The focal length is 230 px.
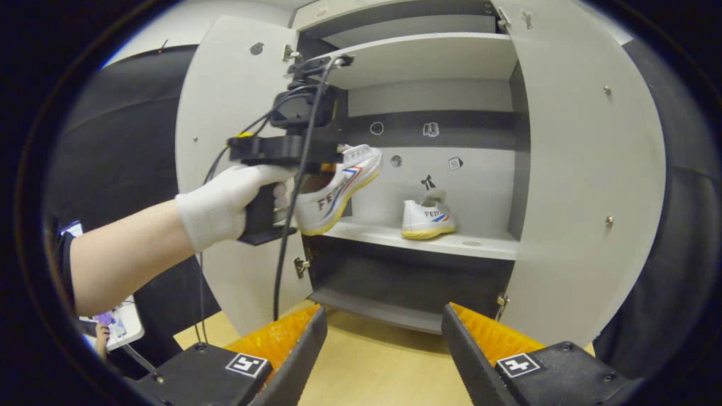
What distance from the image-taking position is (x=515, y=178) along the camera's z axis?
0.478 m

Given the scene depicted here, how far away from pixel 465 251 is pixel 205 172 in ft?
1.536

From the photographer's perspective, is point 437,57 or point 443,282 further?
point 443,282

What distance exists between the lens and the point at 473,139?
20.98 inches

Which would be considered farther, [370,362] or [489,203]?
[489,203]

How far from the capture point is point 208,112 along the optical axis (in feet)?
0.970

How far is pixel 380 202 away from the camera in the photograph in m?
0.712

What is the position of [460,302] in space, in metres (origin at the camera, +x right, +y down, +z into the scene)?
(0.238, 0.268, 0.458)

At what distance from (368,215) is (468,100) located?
0.513 m

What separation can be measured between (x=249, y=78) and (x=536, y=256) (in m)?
0.602

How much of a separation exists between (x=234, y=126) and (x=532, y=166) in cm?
49.5

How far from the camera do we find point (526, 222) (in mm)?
269

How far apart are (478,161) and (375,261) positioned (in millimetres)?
470

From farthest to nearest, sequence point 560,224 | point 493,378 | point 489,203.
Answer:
point 489,203
point 560,224
point 493,378

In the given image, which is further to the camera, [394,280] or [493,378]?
[394,280]

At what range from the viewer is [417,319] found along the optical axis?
1.371ft

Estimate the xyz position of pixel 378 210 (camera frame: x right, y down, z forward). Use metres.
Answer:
(0.056, 0.028, 0.722)

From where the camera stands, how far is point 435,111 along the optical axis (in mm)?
567

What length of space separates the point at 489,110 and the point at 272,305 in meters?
0.771

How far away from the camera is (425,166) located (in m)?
0.617

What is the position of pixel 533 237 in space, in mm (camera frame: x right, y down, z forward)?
(238, 49, 245)

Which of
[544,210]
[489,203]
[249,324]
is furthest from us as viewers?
[489,203]

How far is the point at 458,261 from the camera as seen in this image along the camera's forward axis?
0.618m
